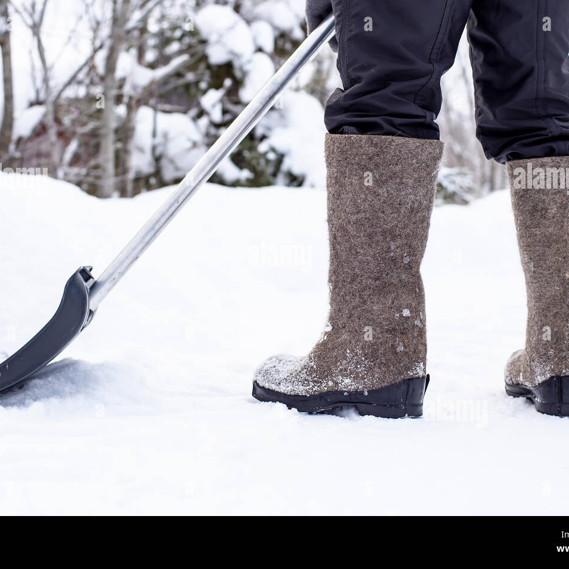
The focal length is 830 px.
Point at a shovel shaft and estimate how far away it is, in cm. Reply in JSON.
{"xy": [210, 162], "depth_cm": 146.8}
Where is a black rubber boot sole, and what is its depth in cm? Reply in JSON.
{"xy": [356, 400], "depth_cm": 134.6}
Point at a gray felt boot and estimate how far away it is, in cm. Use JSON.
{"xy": [369, 285], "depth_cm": 132.7}
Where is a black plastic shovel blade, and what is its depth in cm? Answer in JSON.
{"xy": [36, 346], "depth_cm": 141.3}
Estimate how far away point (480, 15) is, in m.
1.40
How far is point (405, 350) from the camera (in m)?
1.34
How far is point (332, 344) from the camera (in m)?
1.36
